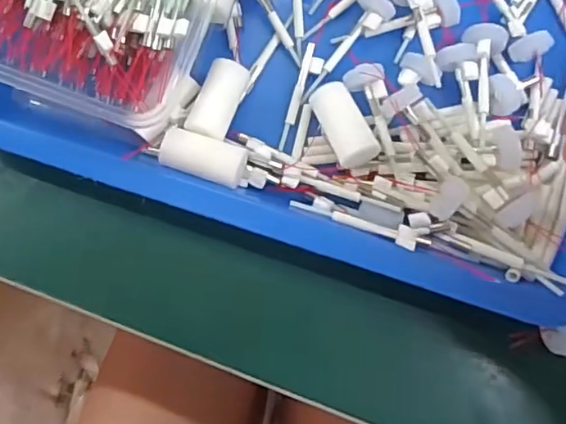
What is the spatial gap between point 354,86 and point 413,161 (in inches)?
1.87

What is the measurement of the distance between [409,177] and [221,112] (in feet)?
0.321

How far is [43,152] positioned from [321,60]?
151mm

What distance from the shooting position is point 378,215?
0.947 feet

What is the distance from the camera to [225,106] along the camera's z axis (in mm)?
287

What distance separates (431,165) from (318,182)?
0.178 feet

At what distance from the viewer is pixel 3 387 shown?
0.762 metres

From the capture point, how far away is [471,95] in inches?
11.69

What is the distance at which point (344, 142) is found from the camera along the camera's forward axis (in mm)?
285

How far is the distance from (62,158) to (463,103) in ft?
0.663

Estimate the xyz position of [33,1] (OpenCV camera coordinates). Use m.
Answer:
(-0.114, -0.096, 0.240)

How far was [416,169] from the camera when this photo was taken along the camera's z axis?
294mm

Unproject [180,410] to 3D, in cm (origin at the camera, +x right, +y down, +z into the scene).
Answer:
(-8.9, 15.8, 51.4)

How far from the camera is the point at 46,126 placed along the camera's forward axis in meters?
0.286

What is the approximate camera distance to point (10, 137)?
0.278m

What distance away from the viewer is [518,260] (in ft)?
0.909

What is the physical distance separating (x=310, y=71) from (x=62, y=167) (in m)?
0.137

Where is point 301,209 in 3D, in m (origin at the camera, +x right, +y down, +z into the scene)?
(0.008, -0.004, 0.284)
